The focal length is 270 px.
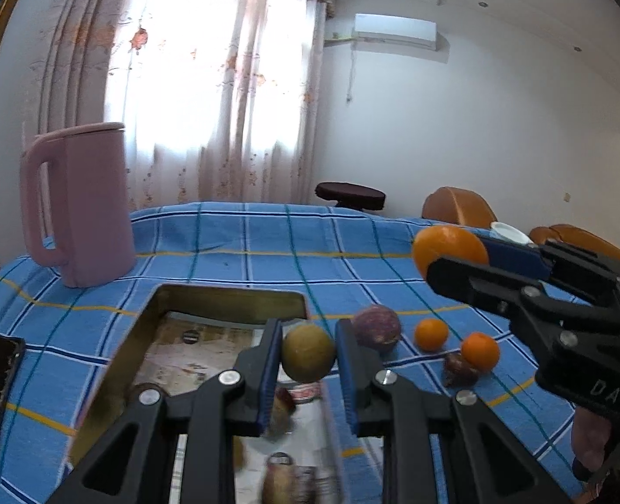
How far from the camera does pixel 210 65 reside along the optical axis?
3.440 feet

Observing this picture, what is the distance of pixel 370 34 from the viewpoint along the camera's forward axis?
189.5cm

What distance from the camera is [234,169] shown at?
4.849 ft

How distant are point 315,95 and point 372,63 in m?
0.703

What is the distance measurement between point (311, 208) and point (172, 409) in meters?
0.442

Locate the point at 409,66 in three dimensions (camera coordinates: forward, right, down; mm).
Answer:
(2008, 968, -1813)

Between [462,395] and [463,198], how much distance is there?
5.376ft

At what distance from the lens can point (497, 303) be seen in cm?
8.2

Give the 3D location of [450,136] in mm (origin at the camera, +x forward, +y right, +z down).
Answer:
(2137, 1354, -1124)

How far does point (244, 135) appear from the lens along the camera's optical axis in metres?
1.474

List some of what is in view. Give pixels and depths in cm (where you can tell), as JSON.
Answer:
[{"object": "orange", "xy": [449, 243], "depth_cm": 11.1}, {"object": "round yellow-green fruit", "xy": [308, 352], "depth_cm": 10.4}, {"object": "pink kettle", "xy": [78, 206]}, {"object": "small dark fruit", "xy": [458, 370], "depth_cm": 19.6}, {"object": "purple fruit", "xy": [377, 326], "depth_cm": 22.7}, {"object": "open metal tin", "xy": [224, 300], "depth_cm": 24.7}]

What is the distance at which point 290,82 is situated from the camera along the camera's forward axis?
1841mm

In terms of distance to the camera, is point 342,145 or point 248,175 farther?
point 342,145

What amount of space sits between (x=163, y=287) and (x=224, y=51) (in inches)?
54.84

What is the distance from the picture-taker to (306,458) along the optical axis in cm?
13.7

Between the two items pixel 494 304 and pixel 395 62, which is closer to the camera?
pixel 494 304

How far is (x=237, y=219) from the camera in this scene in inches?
17.09

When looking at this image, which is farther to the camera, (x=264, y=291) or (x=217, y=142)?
(x=217, y=142)
